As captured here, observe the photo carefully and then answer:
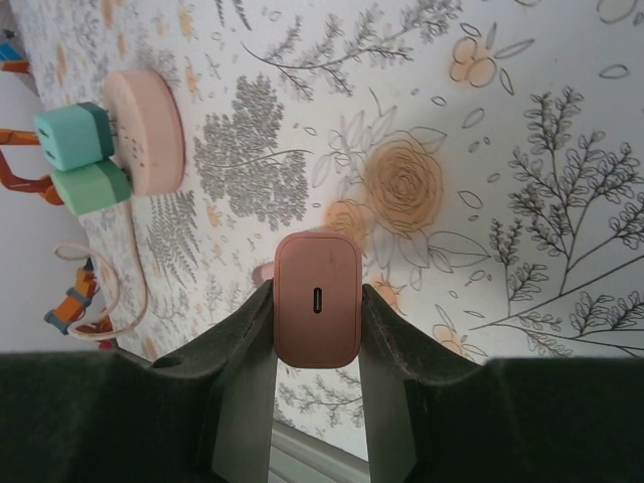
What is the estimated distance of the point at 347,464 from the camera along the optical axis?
0.810 ft

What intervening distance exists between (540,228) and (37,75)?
81.7cm

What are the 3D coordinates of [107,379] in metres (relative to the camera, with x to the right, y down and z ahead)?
(-0.021, 0.014, 0.038)

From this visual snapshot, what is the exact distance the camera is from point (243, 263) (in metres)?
0.282

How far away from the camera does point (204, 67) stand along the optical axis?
0.255 m

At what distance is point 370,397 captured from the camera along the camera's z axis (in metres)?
0.115

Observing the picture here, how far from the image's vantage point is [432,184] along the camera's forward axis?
5.99 inches

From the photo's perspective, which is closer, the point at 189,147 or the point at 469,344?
the point at 469,344

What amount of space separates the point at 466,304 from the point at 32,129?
0.881 metres

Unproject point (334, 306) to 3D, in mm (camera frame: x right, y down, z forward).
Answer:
(3, 20, 122)

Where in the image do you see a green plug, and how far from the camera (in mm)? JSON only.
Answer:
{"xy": [89, 188], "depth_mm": 303}

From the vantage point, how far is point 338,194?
0.630 feet

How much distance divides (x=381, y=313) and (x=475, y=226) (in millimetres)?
57

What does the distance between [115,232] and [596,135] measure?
555mm

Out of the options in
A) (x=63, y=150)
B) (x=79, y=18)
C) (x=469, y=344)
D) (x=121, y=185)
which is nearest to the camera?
(x=469, y=344)

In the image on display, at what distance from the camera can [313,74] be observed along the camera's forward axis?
185 millimetres

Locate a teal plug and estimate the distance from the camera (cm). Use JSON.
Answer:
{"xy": [70, 136], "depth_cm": 29.2}

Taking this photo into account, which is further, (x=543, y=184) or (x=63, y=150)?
(x=63, y=150)

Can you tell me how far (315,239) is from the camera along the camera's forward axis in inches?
4.79

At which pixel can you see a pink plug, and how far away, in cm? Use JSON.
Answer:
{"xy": [317, 298], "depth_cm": 12.2}
